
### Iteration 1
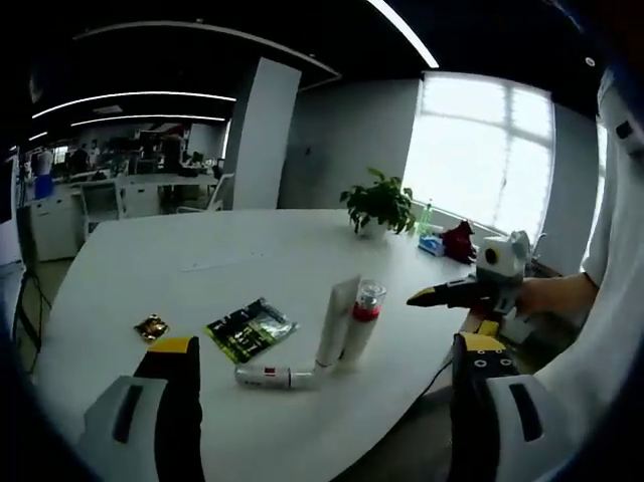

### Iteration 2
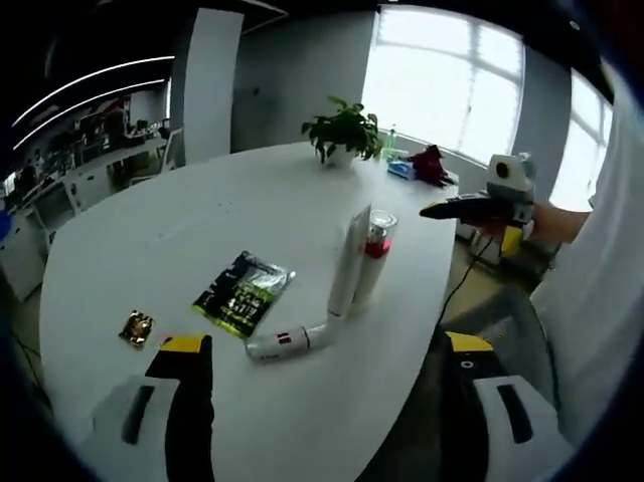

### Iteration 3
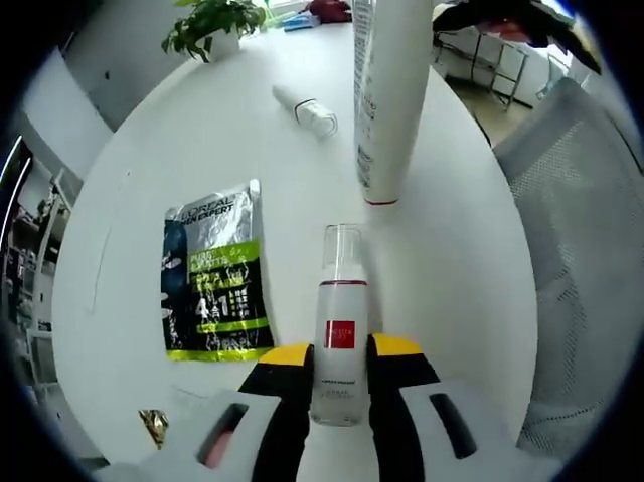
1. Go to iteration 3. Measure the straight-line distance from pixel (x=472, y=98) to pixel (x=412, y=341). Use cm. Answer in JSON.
{"value_cm": 252.7}
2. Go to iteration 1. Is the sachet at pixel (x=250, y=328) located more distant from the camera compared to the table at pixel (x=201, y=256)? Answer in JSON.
{"value": false}

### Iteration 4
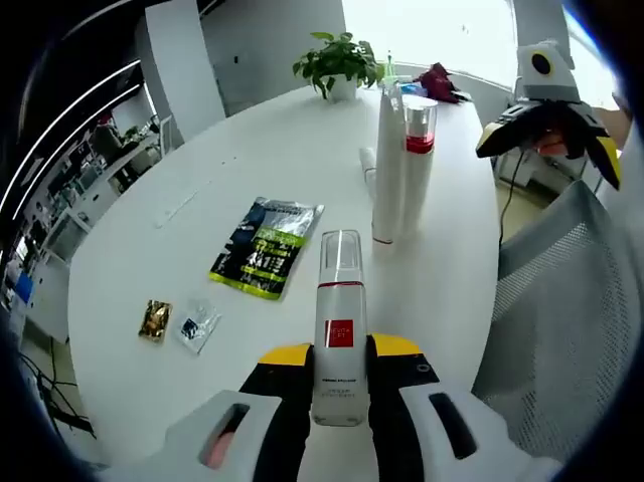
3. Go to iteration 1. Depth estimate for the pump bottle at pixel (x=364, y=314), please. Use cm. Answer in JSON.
{"value_cm": 28.6}

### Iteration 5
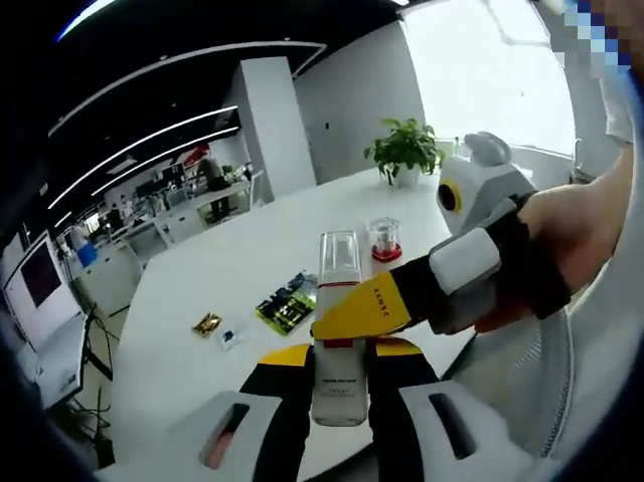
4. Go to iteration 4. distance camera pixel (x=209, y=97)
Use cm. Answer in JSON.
{"value_cm": 197.2}
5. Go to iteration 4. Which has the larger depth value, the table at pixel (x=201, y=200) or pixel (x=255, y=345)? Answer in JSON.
{"value": "table at pixel (x=201, y=200)"}
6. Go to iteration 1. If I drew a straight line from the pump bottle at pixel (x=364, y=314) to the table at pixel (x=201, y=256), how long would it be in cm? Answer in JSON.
{"value_cm": 54.9}
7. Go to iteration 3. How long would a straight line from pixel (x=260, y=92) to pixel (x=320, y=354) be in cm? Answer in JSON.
{"value_cm": 37.5}
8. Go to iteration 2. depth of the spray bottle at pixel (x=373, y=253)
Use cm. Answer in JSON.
{"value_cm": 26.3}
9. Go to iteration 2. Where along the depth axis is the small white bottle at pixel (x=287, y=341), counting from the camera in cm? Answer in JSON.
{"value_cm": 24.8}
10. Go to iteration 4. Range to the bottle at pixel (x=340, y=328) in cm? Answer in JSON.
{"value_cm": 10.2}
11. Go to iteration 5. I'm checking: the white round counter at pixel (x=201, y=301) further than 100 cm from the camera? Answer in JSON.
{"value": false}
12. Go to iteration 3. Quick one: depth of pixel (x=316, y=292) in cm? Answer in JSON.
{"value_cm": 15.1}
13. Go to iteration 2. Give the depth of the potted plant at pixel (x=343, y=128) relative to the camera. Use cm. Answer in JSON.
{"value_cm": 86.6}
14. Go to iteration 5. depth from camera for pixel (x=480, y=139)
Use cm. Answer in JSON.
{"value_cm": 11.6}
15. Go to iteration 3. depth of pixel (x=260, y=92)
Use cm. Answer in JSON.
{"value_cm": 28.2}
